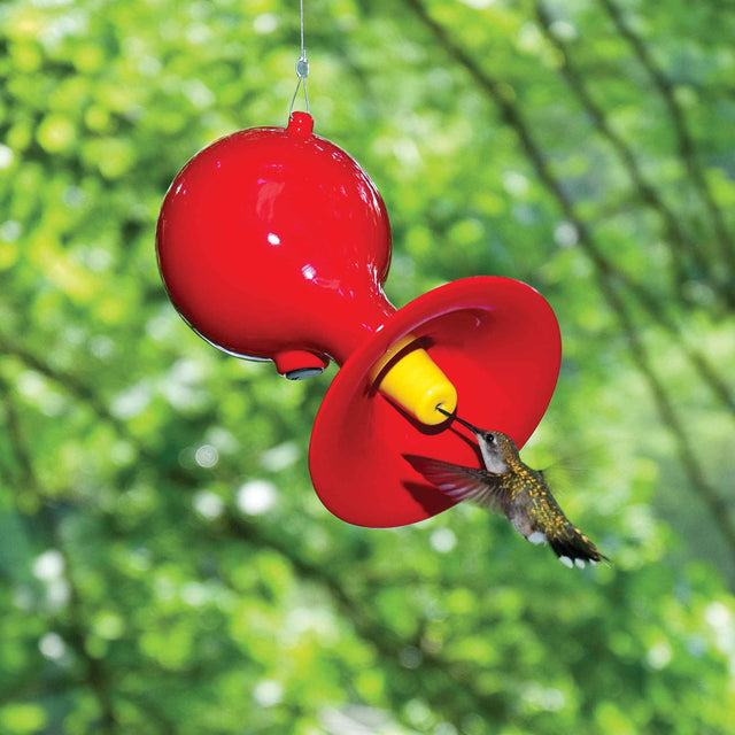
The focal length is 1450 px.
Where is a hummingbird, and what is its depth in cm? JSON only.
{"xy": [511, 494], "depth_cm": 56.6}
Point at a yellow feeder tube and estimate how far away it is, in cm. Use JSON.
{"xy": [415, 383], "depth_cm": 50.9}
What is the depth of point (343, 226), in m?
0.518
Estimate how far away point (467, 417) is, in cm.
54.8
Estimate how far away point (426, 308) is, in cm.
47.2
